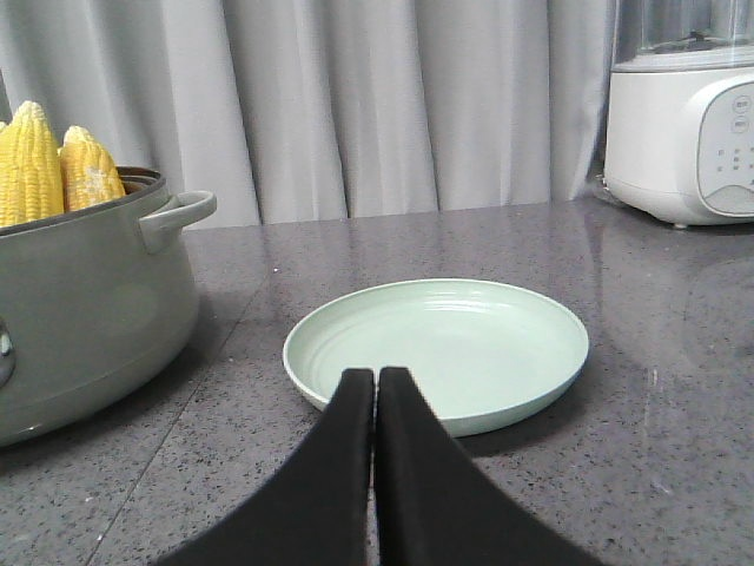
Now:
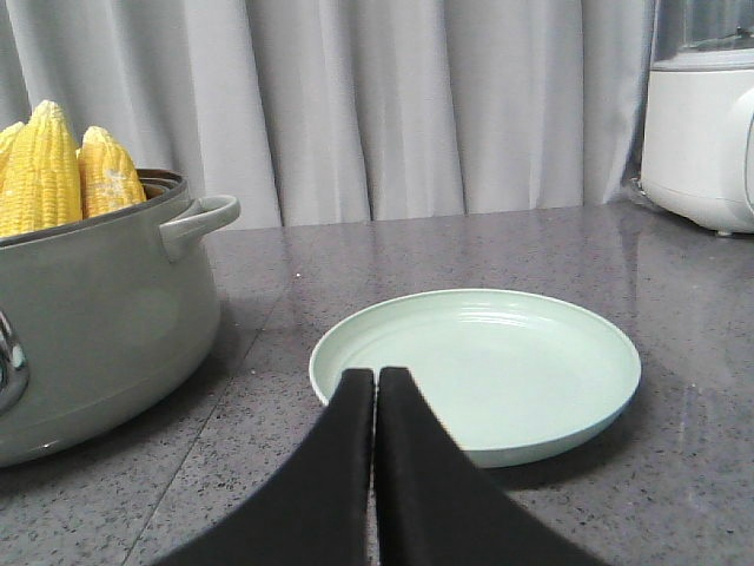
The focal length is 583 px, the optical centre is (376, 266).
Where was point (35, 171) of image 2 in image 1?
[19, 169]
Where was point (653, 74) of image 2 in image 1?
[614, 76]
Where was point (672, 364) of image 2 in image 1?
[622, 345]
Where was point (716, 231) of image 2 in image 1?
[673, 224]
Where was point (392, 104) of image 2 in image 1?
[367, 104]
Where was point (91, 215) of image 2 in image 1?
[72, 209]
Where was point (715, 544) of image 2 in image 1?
[647, 498]
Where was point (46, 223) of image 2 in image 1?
[29, 218]
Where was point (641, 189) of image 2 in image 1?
[605, 185]
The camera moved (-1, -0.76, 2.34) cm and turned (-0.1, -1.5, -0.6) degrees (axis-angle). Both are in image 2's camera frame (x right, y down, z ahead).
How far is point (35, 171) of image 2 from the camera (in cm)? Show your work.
Match in image 1: (19, 169)
Lens distortion: small
Corrected for the turn = (19, 169) rotated by (0.1, 1.5, 0.6) degrees = (41, 166)
Disparity in x = 41 − 35 = 6 px, too small to triangulate
Depth ≈ 38.4 cm
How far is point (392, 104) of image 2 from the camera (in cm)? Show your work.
Match in image 1: (367, 104)
Lens distortion: small
Corrected for the turn = (367, 104) rotated by (0.1, 1.5, 0.6) degrees = (384, 103)
Disparity in x = 384 − 392 = -8 px, too small to triangulate
Depth ≈ 76.0 cm
